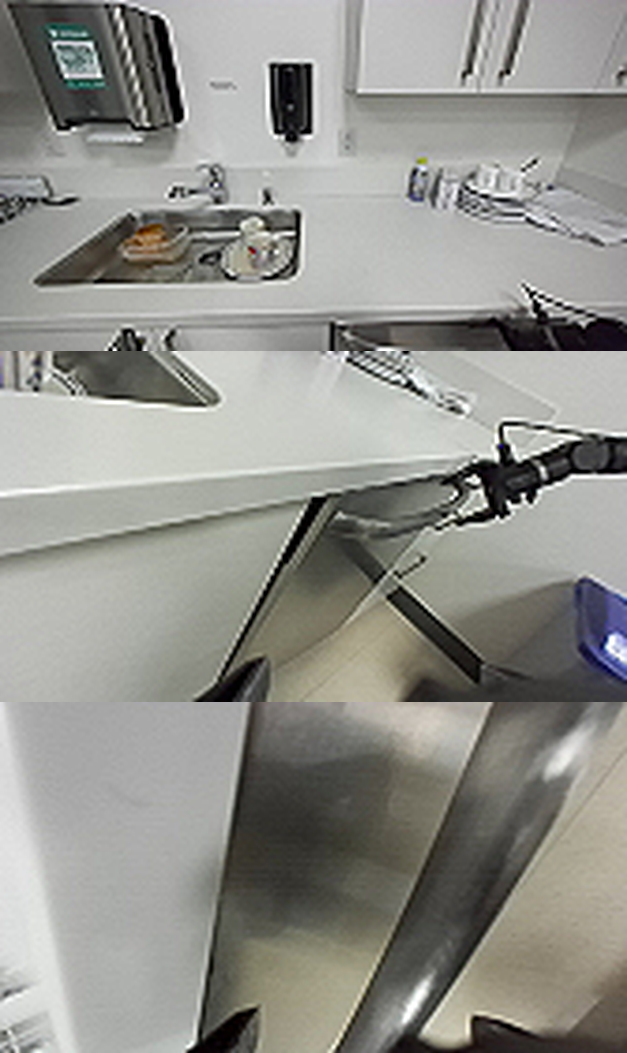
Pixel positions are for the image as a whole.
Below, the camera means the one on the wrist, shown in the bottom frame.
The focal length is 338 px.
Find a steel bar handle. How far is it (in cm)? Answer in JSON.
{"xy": [468, 872], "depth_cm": 13.9}
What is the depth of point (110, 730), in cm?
7.0
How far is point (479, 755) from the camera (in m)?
0.117
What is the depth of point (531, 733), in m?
0.114
